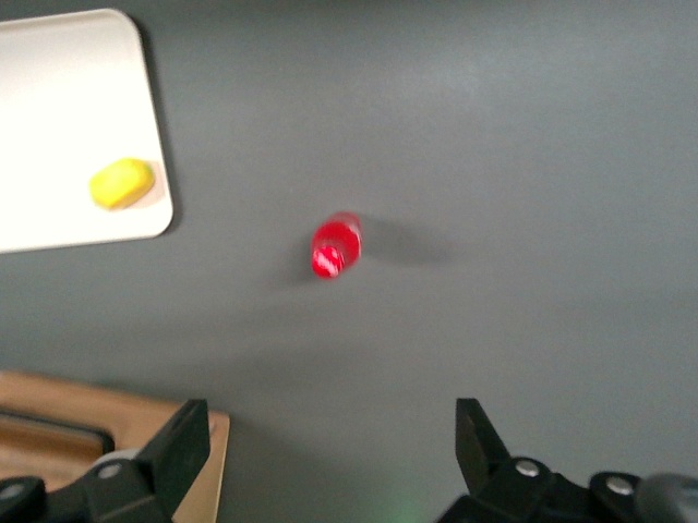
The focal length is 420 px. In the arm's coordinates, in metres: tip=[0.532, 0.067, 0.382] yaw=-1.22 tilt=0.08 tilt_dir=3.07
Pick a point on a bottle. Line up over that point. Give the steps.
Bottle: at (335, 246)
Going straight down, the gripper lands at: (354, 261)
Offset right in the image ≈ -0.015 m
Offset up in the image ≈ 0.021 m
Image right, in the arm's axes = (cos(yaw), sin(yaw)) = (cos(-1.22), sin(-1.22)) = (0.344, -0.939)
Image up, in the arm's axes = (-sin(yaw), cos(yaw)) = (0.939, 0.344)
Move = offset right × image right + offset up × image up = -0.015 × (0.344, -0.939) + 0.021 × (0.939, 0.344) = (0.015, 0.021) m
Target = tip + move = (0.532, 0.067) + (0.015, 0.021) = (0.547, 0.088) m
Length of the move = √(0.015² + 0.021²) = 0.026 m
Lined up to begin with (within 0.02 m)? 0.026 ≥ 0.02, so no
